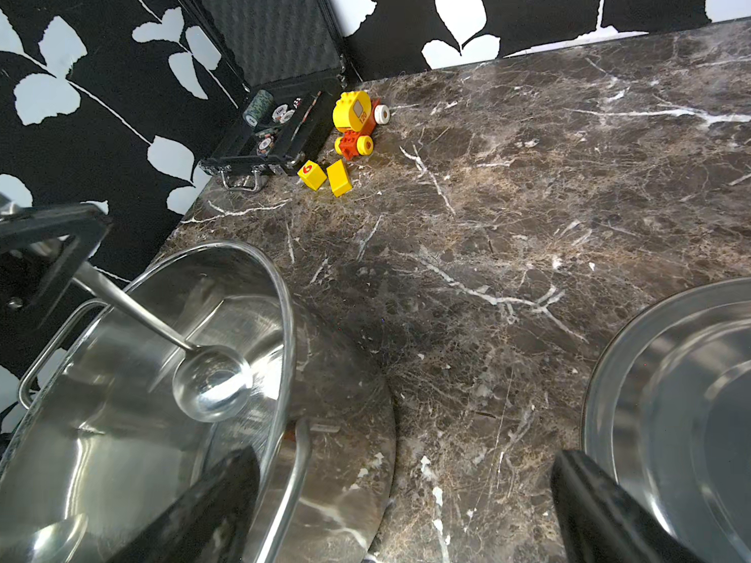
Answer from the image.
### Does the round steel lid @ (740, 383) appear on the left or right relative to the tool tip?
right

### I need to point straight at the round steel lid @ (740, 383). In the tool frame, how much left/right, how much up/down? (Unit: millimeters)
231 to the right, then 80 down

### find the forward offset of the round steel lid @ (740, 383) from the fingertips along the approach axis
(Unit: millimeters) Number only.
114

